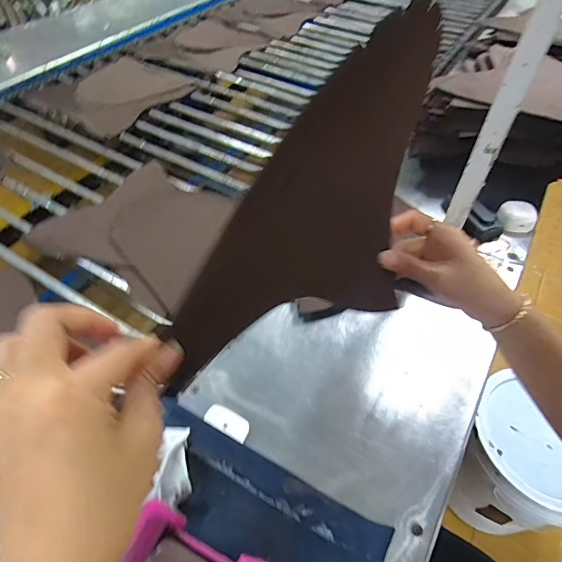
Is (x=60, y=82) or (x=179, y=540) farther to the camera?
(x=60, y=82)

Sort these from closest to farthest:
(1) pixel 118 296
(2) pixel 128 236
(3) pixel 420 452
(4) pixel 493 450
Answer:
(3) pixel 420 452
(1) pixel 118 296
(2) pixel 128 236
(4) pixel 493 450

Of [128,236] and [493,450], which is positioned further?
[493,450]

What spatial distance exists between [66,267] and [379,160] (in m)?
0.508

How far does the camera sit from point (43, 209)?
0.702 meters

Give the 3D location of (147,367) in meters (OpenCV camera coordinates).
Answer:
(-0.071, 0.046, 0.214)

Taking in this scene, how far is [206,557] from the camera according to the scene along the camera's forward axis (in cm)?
26.8

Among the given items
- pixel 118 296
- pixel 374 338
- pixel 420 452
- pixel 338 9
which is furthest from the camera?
pixel 338 9

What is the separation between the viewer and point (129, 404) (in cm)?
19.3

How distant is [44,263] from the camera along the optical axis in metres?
0.621

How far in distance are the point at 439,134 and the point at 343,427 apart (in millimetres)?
516

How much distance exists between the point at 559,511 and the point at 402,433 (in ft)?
1.764

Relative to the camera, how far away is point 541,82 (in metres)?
0.695

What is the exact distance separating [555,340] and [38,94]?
1.137 meters

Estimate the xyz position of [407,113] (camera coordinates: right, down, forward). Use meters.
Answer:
(0.096, -0.127, 0.304)

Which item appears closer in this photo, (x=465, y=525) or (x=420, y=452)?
(x=420, y=452)

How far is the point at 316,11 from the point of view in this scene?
135.6 cm

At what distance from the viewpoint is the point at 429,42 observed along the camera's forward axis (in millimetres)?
257

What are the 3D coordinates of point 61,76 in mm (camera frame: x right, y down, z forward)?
(-567, -529, 1036)

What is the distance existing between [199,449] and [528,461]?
70.3cm

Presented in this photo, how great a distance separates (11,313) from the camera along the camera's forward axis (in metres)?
0.558

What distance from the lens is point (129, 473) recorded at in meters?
0.170

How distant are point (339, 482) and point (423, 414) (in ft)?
0.414
